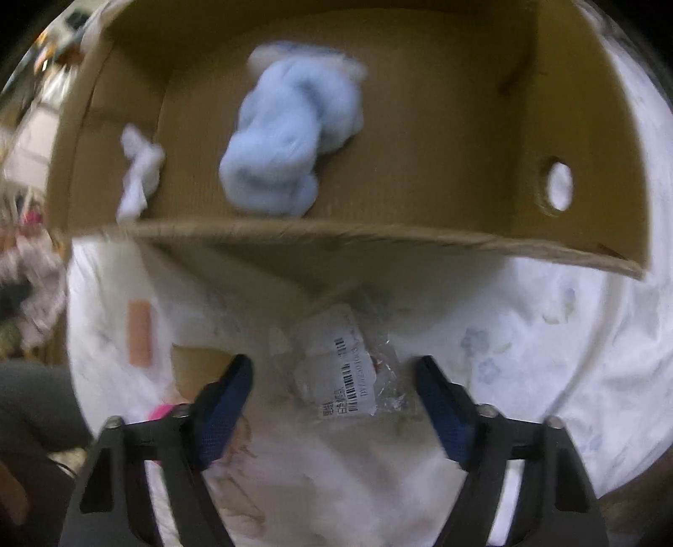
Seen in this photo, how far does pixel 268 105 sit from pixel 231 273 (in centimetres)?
9.4

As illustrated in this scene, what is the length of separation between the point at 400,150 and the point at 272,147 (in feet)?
0.241

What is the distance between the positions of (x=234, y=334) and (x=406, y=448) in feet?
0.380

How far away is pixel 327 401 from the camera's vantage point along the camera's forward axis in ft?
0.415

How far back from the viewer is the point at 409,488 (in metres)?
0.110

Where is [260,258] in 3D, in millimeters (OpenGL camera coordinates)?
(-41, 18, -138)

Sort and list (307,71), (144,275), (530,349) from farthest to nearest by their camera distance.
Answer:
(144,275) → (530,349) → (307,71)

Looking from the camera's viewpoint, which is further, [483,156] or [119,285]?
[119,285]

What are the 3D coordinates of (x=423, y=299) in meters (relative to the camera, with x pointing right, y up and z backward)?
(0.043, -0.004, -0.121)

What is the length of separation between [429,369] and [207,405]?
0.280ft

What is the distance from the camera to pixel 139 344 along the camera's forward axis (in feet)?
0.472

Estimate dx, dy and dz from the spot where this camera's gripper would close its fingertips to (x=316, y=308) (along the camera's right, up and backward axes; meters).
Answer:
(-0.011, 0.028, -0.002)

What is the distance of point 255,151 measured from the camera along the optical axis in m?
0.083

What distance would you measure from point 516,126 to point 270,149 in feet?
0.423

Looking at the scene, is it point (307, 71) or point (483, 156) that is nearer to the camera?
point (307, 71)

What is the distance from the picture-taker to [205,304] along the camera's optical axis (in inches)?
5.82

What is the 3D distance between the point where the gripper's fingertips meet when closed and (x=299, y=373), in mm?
21

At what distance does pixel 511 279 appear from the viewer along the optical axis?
0.110 metres

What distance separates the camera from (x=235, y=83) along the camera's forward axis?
0.447 ft

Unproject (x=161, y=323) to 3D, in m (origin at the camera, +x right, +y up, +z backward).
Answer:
(-0.126, -0.023, -0.157)

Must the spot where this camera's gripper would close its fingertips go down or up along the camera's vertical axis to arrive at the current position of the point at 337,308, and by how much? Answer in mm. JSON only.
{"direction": "up", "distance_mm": 28}

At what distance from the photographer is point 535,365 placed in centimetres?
10.3

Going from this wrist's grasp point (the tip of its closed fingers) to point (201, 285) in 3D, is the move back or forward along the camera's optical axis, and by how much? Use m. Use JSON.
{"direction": "forward", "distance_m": 0.019}

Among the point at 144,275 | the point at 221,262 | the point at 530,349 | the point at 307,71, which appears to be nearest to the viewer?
the point at 307,71

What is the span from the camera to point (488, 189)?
0.112m

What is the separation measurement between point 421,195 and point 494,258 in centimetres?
5.0

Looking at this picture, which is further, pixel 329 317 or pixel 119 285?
pixel 119 285
